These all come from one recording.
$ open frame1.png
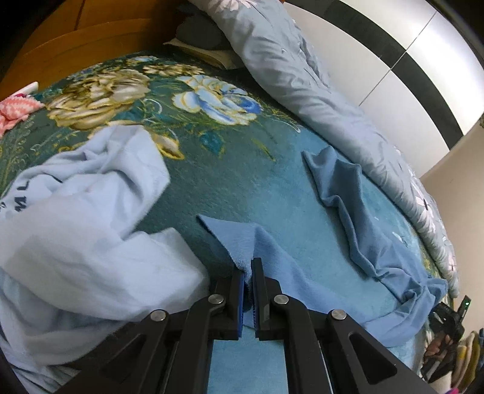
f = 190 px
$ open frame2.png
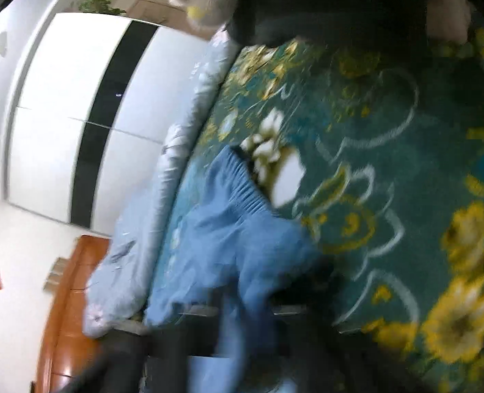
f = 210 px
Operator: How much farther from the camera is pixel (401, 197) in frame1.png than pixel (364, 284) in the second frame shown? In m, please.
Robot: 0.304m.
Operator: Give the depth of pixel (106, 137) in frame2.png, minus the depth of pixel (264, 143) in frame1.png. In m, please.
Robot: 1.262m.
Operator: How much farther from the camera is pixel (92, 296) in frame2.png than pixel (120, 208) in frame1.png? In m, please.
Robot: 0.677m.
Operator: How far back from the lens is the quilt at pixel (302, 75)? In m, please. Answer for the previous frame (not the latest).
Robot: 0.354m.
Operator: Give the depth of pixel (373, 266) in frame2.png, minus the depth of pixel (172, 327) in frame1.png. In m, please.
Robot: 0.042m.
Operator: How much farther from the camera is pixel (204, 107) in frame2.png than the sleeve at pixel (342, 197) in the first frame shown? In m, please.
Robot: 0.332m.
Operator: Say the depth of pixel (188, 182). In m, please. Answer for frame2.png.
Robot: 0.601m.
